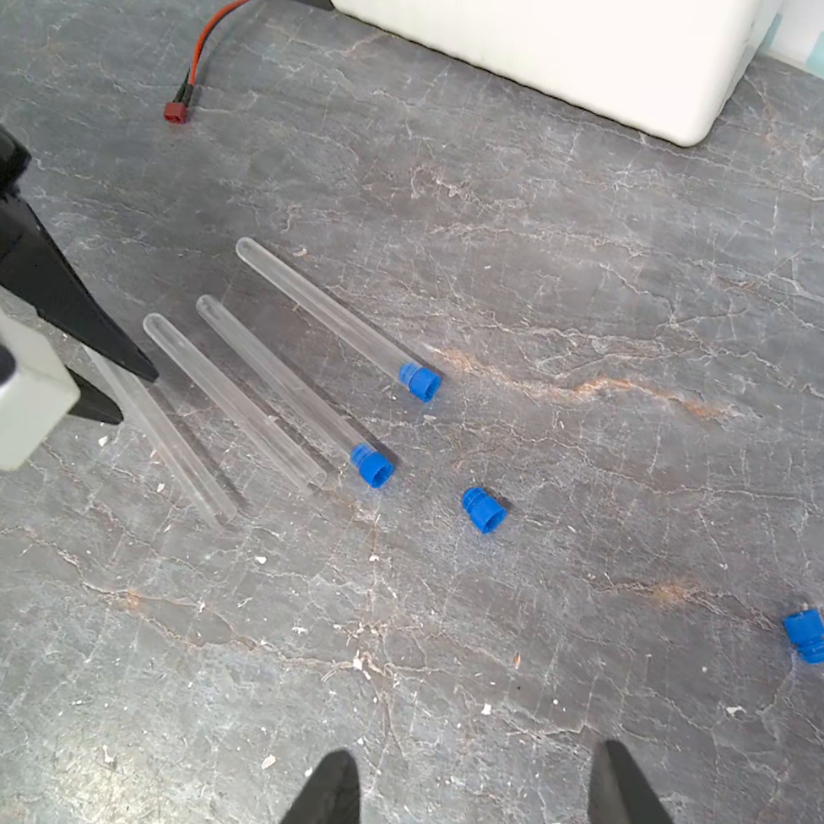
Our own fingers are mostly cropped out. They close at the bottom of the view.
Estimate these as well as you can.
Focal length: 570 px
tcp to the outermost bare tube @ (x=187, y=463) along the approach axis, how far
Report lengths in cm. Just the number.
21.7
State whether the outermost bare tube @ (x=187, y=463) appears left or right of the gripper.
left
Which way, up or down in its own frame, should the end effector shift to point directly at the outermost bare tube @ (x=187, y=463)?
down
